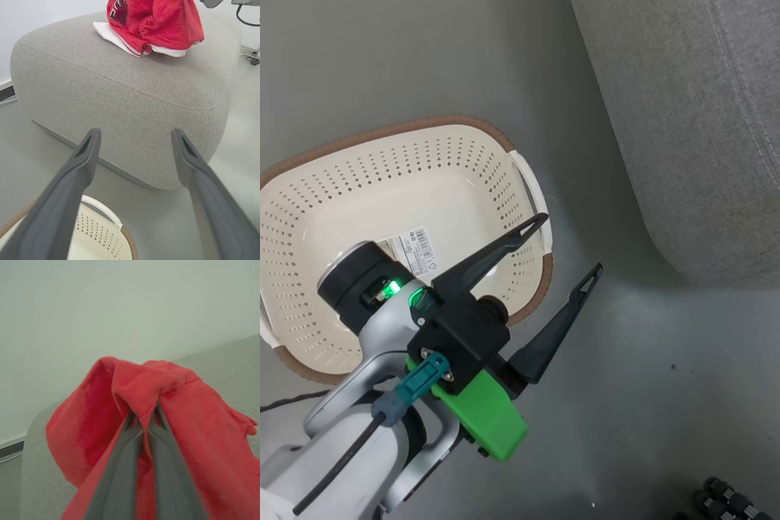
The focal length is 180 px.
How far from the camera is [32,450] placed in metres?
0.29

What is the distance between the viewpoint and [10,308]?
467 millimetres

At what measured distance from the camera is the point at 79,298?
0.51 meters

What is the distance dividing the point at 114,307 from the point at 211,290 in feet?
1.29

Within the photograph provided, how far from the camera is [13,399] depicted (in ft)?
1.95

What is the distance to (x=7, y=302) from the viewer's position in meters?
0.46

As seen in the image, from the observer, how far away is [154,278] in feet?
1.82

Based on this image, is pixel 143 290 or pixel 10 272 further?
pixel 143 290

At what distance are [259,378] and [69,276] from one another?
1.693ft

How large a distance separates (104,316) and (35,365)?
0.27m

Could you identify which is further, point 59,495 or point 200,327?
point 200,327

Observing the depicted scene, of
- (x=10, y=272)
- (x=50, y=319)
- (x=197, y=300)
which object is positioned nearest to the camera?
(x=10, y=272)

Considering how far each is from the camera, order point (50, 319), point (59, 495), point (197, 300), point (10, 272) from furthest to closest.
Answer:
1. point (197, 300)
2. point (50, 319)
3. point (10, 272)
4. point (59, 495)

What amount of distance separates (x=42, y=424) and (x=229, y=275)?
805 mm

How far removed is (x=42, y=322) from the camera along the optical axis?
20.13 inches

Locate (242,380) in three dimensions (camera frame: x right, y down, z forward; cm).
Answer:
(19.9, -1.7, 30.0)

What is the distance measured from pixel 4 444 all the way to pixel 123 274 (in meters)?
0.71

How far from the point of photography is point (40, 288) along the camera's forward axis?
1.532 feet

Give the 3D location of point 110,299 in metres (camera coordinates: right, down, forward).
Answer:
(-0.059, -0.279, 0.545)

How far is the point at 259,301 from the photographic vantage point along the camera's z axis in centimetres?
77.2

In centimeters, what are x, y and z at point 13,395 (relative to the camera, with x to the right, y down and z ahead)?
(-37.9, 1.7, 58.8)

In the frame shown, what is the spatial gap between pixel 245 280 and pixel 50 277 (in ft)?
2.41

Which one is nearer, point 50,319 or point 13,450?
point 50,319
